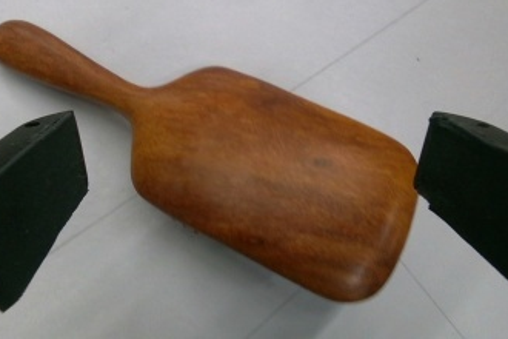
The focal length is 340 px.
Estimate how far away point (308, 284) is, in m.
0.14
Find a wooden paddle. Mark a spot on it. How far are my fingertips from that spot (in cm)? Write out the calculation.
Where the fingertips would meet: at (244, 139), depth ≈ 10.8 cm
Wooden paddle: at (267, 170), depth ≈ 14.7 cm
Forward = object depth - fingertip depth = 14.7 - 10.8 = 3.9 cm
Right of the fingertips ≈ 1.2 cm
Down from the fingertips ≈ 1.2 cm
Total distance = √(forward² + right² + down²) = √(3.9² + 1.2² + 1.2²) = 4.3 cm
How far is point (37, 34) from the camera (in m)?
0.18
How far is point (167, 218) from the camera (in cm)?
18.2
